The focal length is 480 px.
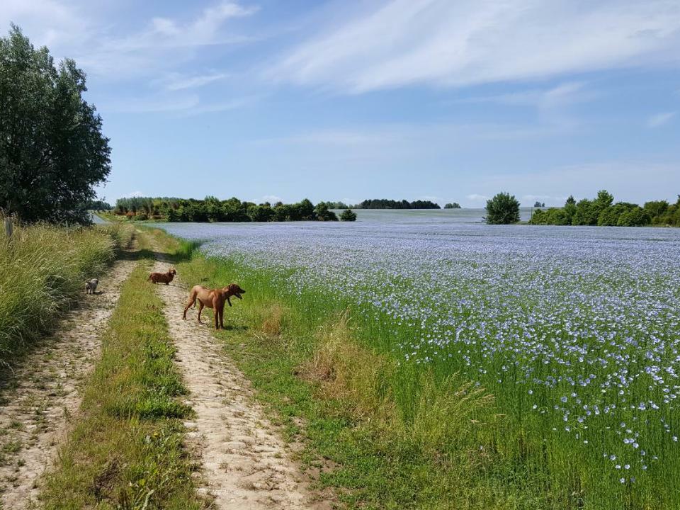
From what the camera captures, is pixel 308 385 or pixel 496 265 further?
pixel 496 265

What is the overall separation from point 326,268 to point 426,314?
708 cm

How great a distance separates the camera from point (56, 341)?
27.8 ft

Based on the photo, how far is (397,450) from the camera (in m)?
4.94

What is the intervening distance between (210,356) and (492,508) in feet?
17.8

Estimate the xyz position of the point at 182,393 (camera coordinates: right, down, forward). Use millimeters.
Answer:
(-2065, 1812, 6143)

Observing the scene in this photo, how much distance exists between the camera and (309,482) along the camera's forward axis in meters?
4.36

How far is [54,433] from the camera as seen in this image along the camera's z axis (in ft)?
16.1

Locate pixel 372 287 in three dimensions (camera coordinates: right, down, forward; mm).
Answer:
(749, 751, 11165)

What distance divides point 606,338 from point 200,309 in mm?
7743

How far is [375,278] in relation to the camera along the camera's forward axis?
12.4 meters

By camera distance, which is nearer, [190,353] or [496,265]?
[190,353]

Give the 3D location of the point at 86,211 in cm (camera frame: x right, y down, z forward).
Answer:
(-1492, -256, 2733)

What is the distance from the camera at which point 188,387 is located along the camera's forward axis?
6.37m

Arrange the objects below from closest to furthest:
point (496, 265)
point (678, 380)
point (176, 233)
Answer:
point (678, 380) → point (496, 265) → point (176, 233)

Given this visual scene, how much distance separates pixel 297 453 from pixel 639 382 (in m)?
3.56

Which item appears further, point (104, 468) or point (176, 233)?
point (176, 233)

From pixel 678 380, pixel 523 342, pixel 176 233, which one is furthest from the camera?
pixel 176 233

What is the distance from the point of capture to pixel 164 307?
1201 cm

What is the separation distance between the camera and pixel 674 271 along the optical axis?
13.1m

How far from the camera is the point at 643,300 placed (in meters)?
9.06

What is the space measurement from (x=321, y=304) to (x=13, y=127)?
74.1ft

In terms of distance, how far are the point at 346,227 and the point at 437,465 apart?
51.0 metres
